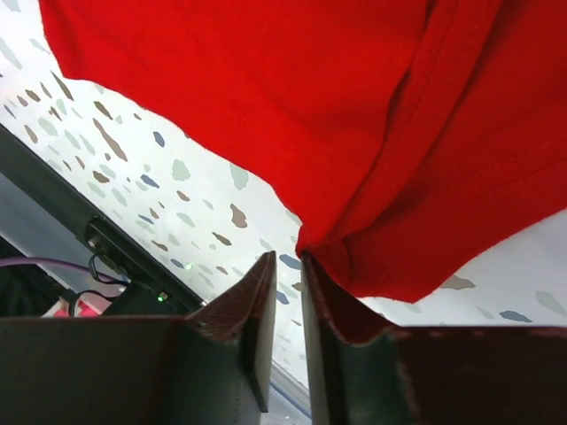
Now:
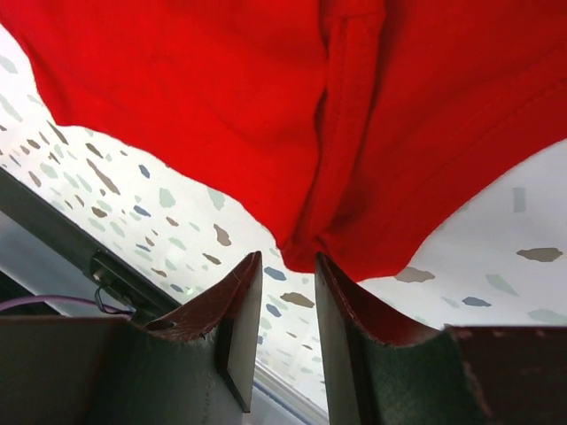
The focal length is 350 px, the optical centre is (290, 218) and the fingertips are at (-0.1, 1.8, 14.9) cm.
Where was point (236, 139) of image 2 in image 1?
[280, 115]
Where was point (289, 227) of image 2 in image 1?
[328, 220]
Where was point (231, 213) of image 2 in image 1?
[253, 195]
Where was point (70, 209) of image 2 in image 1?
[68, 170]
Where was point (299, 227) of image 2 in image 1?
[340, 222]
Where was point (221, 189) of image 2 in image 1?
[250, 169]
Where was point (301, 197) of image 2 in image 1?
[350, 189]
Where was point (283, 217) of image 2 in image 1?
[322, 207]
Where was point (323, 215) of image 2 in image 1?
[369, 211]
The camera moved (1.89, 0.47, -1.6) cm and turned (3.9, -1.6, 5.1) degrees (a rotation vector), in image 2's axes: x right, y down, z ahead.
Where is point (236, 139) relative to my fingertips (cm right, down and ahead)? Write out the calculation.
In image 1: (280, 115)
Lens distortion: small
With the camera's turn undone = (280, 115) rotated by (-3.9, 1.6, -5.1) degrees = (282, 141)
Disparity in x = 282 - 236 = 46 px
Pixels from centre = 282 - 290 = -8 px
Depth = (focal length * move right - pixels from centre * move ahead) / disparity = (350 * 1.89 - (-8) * (-1.6)) / 46 = (661.5 - 12.8) / 46 = 648.7 / 46 = 14.1 cm
Right of the camera = (x - centre x) * depth / focal length = (236 - 290) * 14.1 / 350 = -2.2 cm
Down from the camera = (y - centre y) * depth / focal length = (139 - 218) * 14.1 / 350 = -3.2 cm
From the fingertips = (right, down, depth) - fingertips = (-2.2, -3.2, 14.1) - (-0.1, 1.8, 14.9) = (-2.1, -5.0, -0.8) cm
Is that point where the fingertips would close? no
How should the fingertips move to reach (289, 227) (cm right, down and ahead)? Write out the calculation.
In image 1: (328, 220)
Lens distortion: small
With the camera's turn undone = (328, 220) rotated by (-3.9, 1.6, -5.1) degrees = (339, 240)
Disparity in x = 339 - 289 = 50 px
Pixels from centre = 339 - 290 = 49 px
Depth = (focal length * move right - pixels from centre * move ahead) / disparity = (350 * 1.89 - 49 * (-1.6)) / 50 = (661.5 - (-78.4)) / 50 = 739.9 / 50 = 14.8 cm
Right of the camera = (x - centre x) * depth / focal length = (289 - 290) * 14.8 / 350 = 0.0 cm
Down from the camera = (y - centre y) * depth / focal length = (227 - 218) * 14.8 / 350 = 0.4 cm
From the fingertips = (right, down, depth) - fingertips = (0.0, 0.4, 14.8) - (-0.1, 1.8, 14.9) = (0.1, -1.4, -0.1) cm
Is that point where the fingertips would close? maybe
